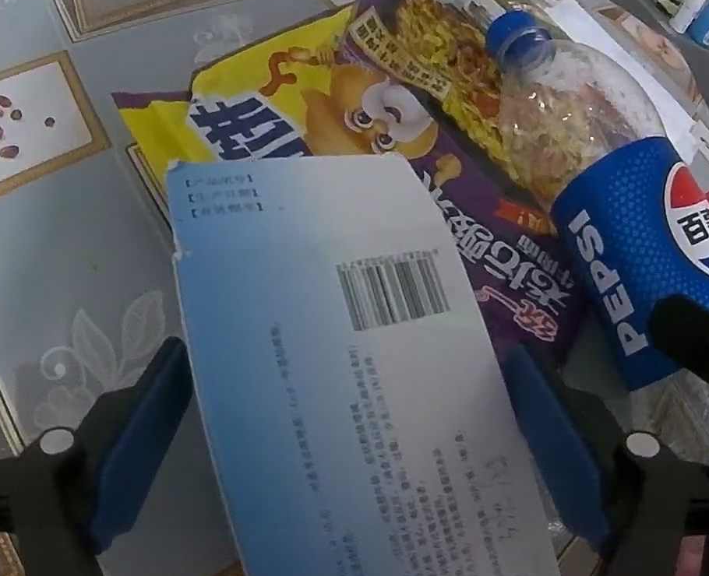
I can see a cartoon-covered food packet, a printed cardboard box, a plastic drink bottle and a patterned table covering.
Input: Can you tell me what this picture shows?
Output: A gripper is positioned around a blue and white box on a patterned tabletop, with a colourful noodle packet and a Pepsi bottle behind it.
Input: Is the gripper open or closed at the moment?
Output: The gripper is open, with its fingers spread on either side of the box.
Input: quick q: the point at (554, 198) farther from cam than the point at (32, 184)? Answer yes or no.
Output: Yes.
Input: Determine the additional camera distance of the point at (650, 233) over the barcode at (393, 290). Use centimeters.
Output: 2.8 centimeters.
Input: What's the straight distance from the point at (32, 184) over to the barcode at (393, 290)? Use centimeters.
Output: 13.1 centimeters.
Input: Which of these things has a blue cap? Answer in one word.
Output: Bottle
